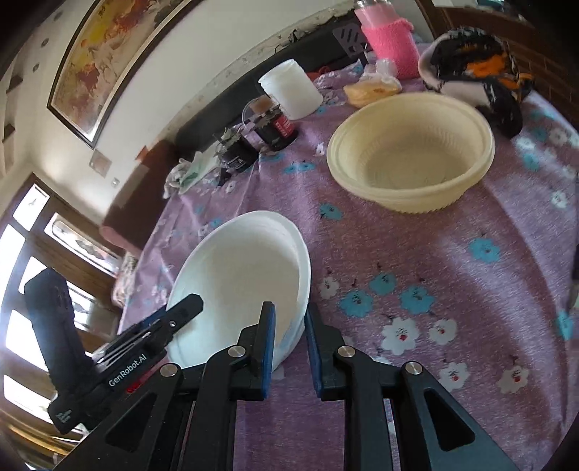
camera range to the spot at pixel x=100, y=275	93.2 in
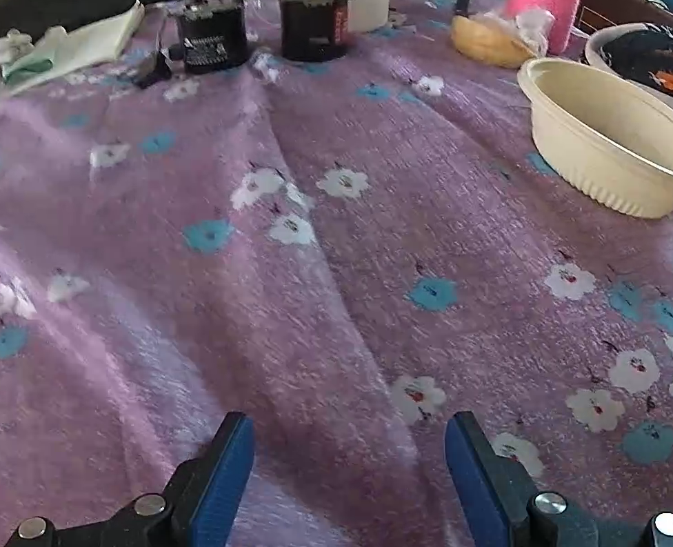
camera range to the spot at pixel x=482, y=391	5.4 in
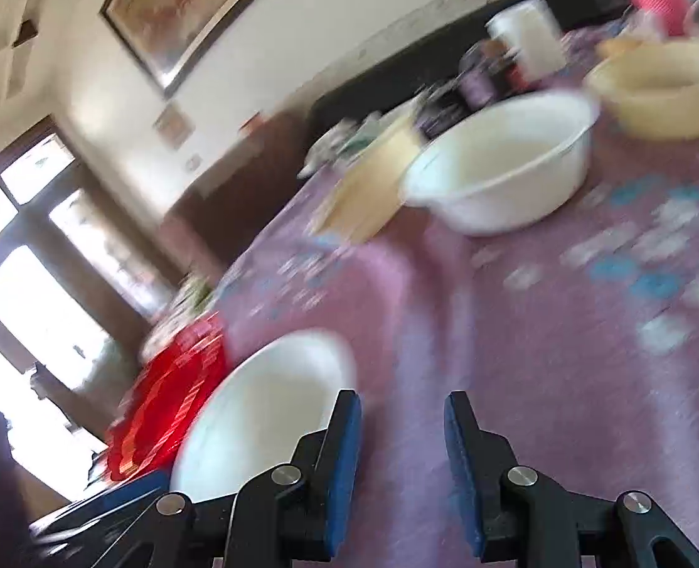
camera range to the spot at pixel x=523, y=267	8.5 in
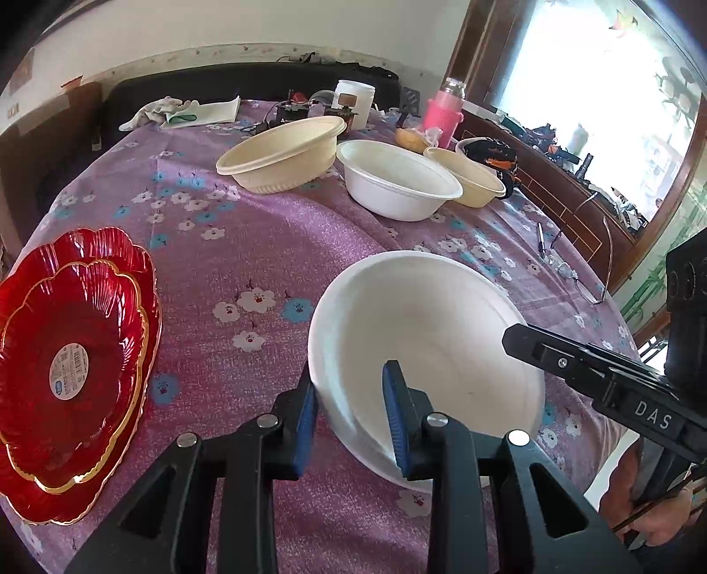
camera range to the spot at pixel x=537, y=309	10.1 in
